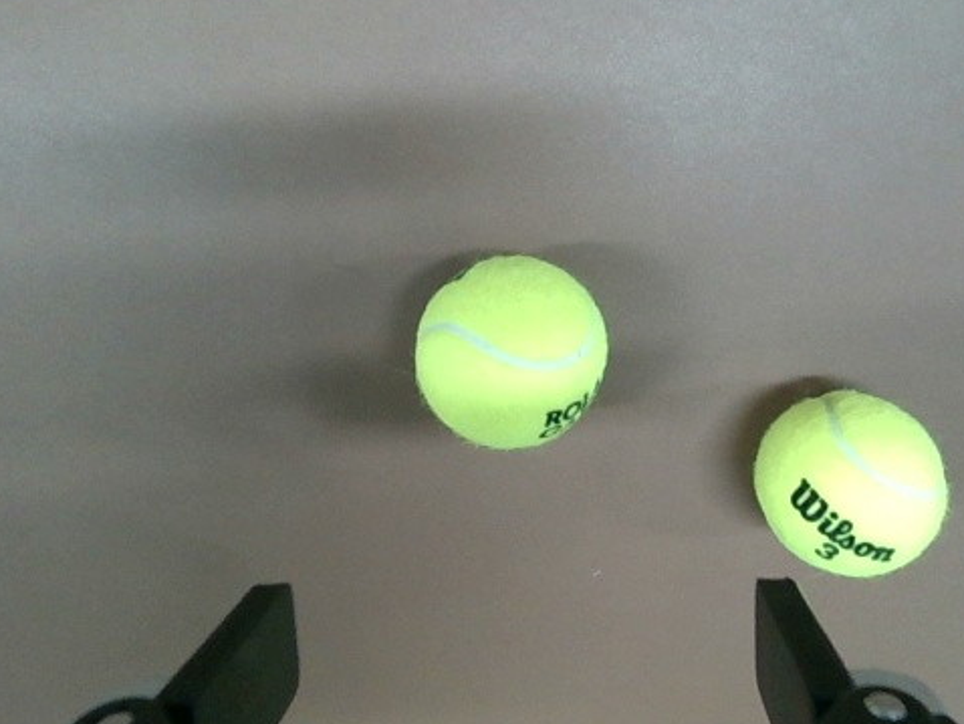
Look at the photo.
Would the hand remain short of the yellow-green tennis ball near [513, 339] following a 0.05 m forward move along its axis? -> Yes.
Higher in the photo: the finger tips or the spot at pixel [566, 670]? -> The finger tips.
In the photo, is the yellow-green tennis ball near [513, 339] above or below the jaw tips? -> Above.
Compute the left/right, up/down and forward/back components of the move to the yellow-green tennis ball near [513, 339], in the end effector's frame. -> Left by 0.009 m, then up by 0.041 m, then forward by 0.089 m.
